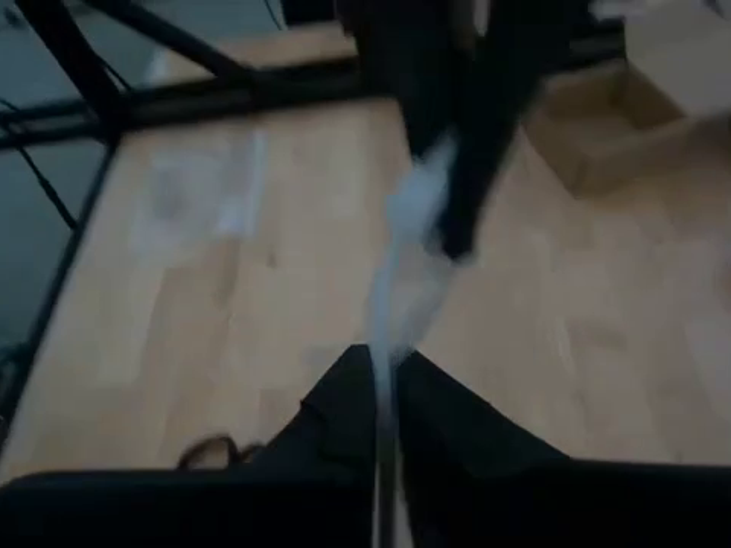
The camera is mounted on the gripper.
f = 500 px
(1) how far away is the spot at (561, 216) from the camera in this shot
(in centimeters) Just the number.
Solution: 48.2
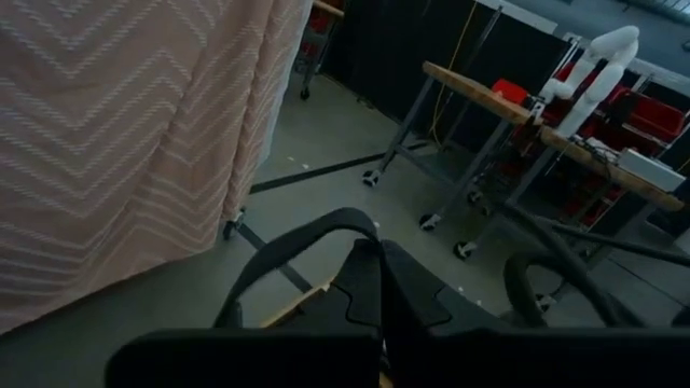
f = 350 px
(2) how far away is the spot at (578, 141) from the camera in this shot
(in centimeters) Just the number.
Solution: 201.6
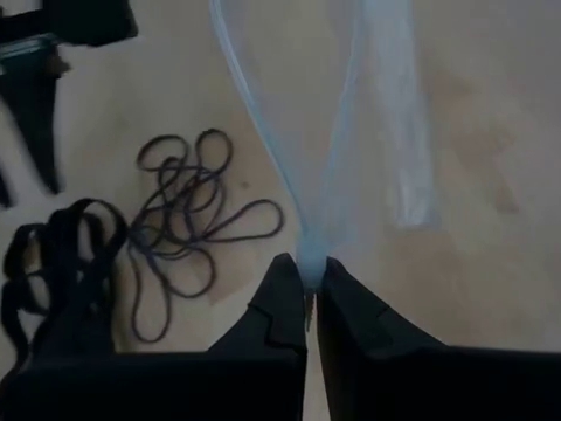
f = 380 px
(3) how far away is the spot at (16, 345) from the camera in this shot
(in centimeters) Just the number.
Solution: 27.2
